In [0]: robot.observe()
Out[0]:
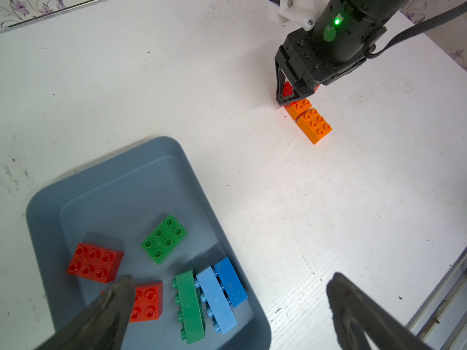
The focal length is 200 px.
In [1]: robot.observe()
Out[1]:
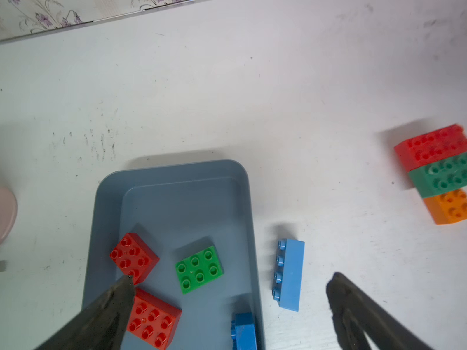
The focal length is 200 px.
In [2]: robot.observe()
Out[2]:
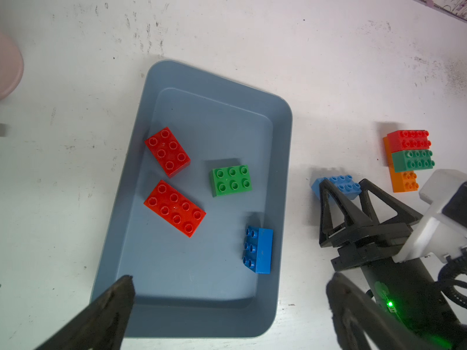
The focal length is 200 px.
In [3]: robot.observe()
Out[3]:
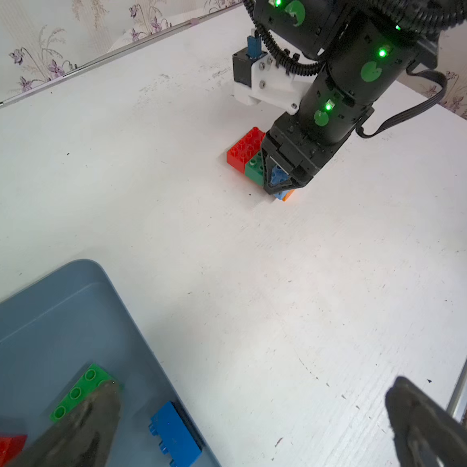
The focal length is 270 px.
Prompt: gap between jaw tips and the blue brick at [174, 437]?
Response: 17.8 cm.

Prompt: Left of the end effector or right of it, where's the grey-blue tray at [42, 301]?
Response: Left.

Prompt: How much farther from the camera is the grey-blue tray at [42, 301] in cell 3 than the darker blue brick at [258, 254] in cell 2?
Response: 5.3 cm.

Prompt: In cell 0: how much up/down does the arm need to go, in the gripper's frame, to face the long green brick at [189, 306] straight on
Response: 12.9 cm down.

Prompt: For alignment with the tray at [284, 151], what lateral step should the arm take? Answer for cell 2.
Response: 7.2 cm to the right.

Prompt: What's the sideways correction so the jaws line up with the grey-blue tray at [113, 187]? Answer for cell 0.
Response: 16.7 cm to the left.

